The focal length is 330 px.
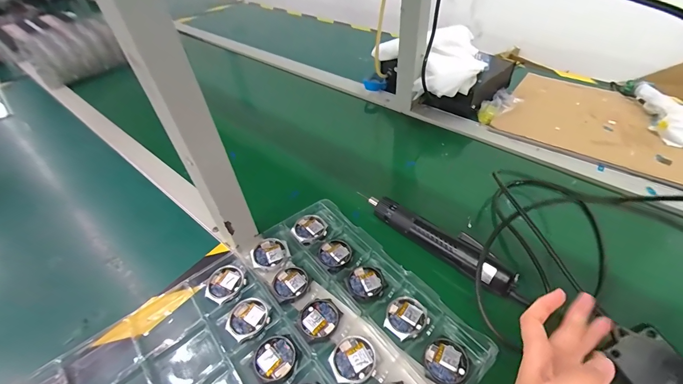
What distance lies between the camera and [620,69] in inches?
60.58

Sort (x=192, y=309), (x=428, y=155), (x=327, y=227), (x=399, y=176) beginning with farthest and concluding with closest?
(x=399, y=176)
(x=428, y=155)
(x=327, y=227)
(x=192, y=309)

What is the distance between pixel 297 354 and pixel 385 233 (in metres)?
0.466

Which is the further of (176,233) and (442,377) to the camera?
(176,233)

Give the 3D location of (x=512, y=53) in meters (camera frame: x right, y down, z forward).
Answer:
(0.826, -0.671, 1.589)

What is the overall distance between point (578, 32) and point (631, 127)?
1.324 m

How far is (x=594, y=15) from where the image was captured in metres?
1.504

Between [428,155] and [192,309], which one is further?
[428,155]

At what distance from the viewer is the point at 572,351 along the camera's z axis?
28.9 centimetres

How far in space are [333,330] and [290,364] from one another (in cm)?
5.7

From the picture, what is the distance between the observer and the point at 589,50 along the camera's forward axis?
156.9 cm

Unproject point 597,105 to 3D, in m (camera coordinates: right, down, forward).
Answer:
(0.493, -0.167, 0.633)

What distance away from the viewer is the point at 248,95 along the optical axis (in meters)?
0.628

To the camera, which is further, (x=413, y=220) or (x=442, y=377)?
(x=413, y=220)

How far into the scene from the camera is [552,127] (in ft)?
1.960

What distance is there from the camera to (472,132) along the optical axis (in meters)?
0.638

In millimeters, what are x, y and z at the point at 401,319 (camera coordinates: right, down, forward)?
(68, 147, 379)

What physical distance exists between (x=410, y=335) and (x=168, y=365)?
0.272 metres

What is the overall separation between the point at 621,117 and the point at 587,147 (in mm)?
119

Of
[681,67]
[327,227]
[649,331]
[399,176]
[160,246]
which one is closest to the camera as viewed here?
[649,331]

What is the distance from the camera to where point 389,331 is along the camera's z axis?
1.214ft

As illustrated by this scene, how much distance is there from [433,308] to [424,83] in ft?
1.299

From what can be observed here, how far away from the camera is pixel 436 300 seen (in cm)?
39.4
